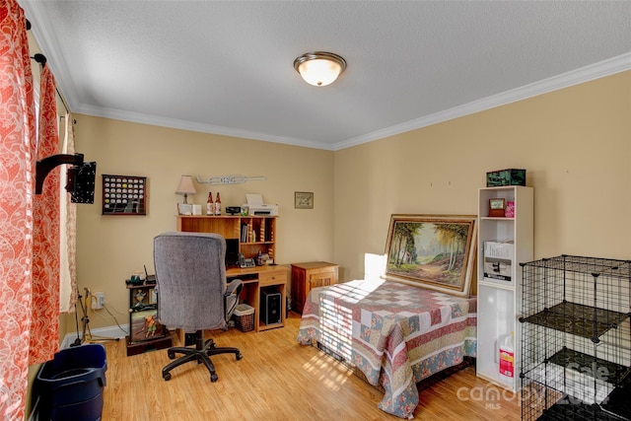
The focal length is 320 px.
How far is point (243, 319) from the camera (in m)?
3.814
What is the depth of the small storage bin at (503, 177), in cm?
271.3
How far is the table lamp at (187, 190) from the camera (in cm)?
378.1
